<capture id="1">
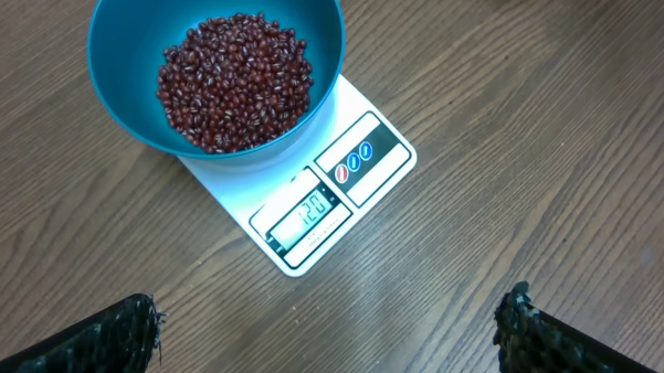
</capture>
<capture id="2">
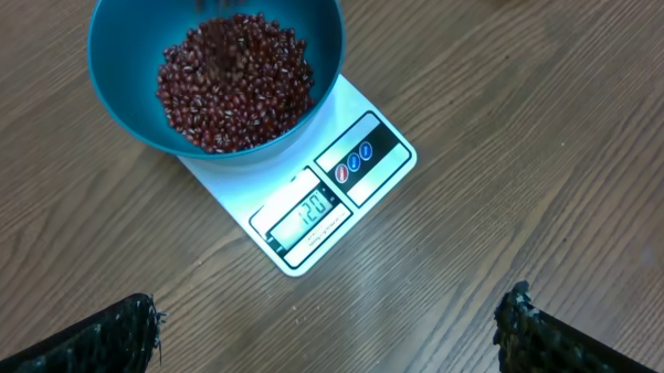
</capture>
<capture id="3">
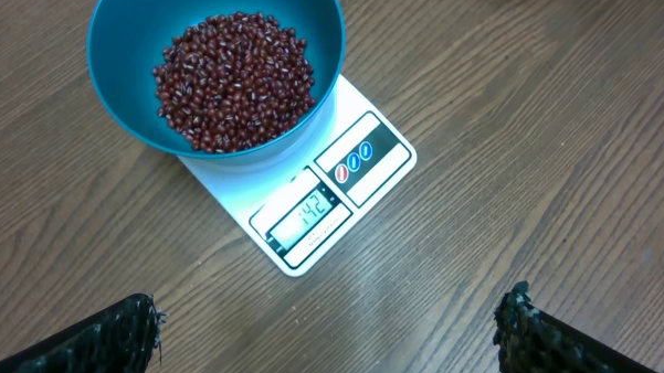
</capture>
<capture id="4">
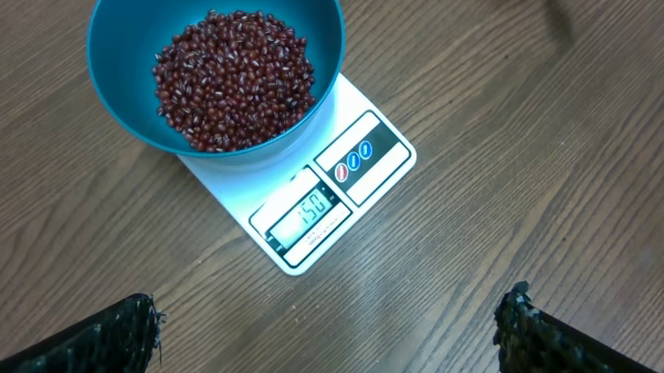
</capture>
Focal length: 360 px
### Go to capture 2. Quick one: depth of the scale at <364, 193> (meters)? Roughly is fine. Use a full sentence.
The camera sees the scale at <364, 193> at a depth of 0.30 m.

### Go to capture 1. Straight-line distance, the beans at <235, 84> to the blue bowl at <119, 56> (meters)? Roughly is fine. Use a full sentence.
From the beans at <235, 84> to the blue bowl at <119, 56> it is 0.08 m.

